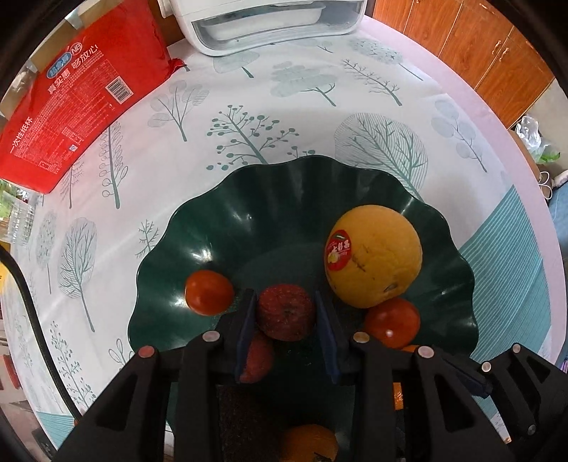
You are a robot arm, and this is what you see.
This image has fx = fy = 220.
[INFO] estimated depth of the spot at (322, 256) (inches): 5.3
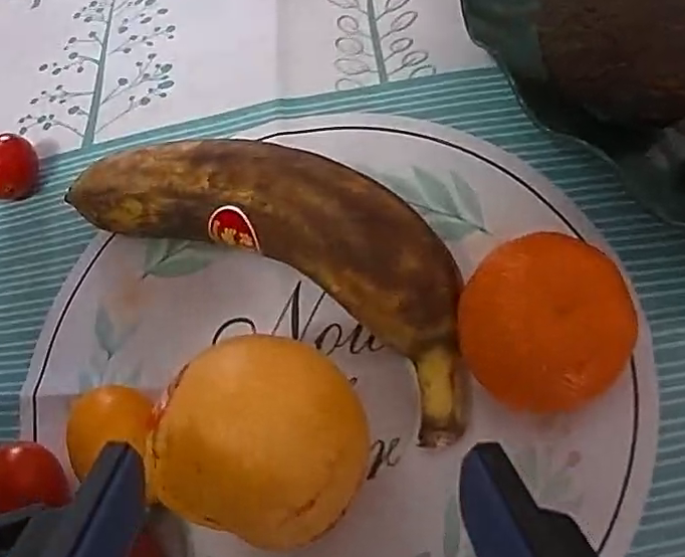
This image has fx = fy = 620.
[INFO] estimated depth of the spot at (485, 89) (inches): 8.5
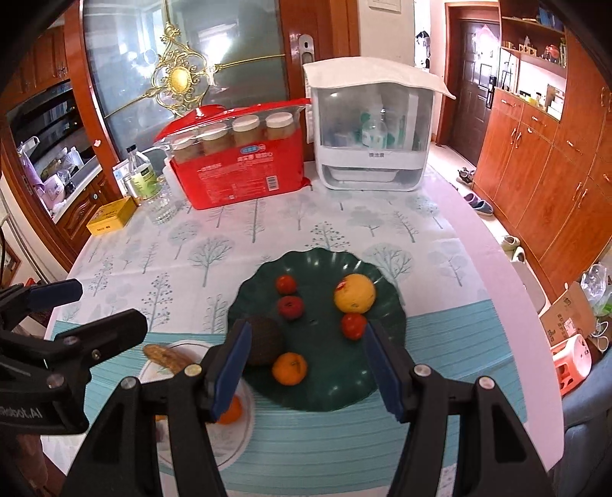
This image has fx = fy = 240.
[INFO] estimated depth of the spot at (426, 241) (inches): 15.9
